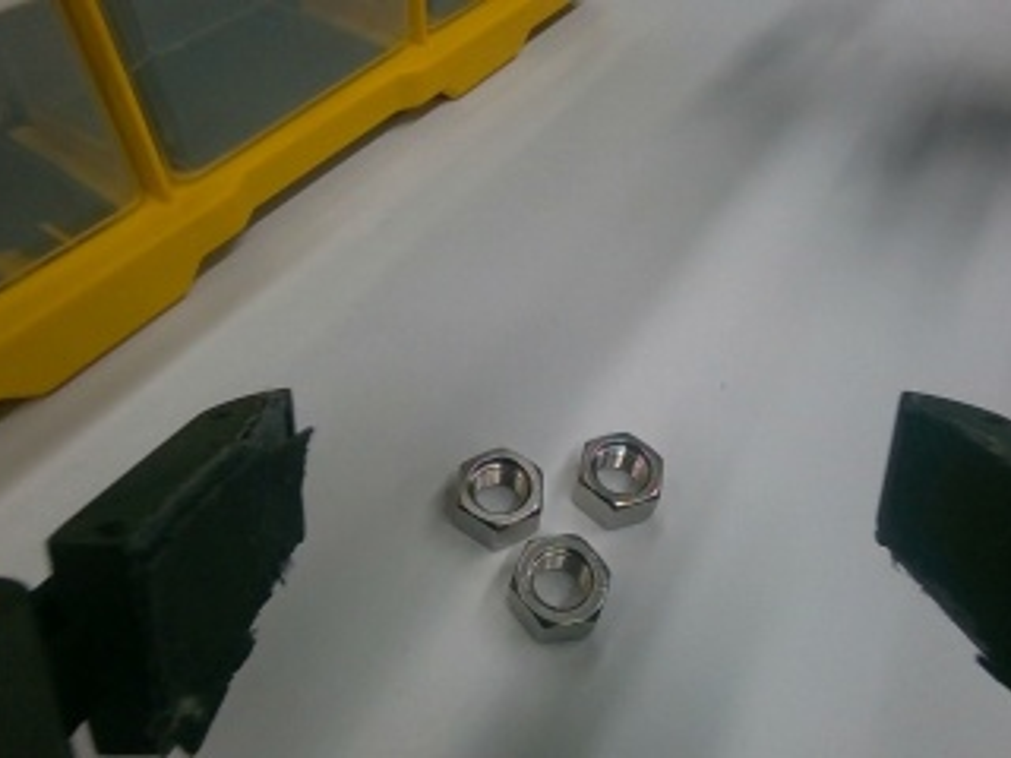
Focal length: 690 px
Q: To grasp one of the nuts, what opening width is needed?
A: 22mm.
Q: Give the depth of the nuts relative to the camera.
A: 147mm.
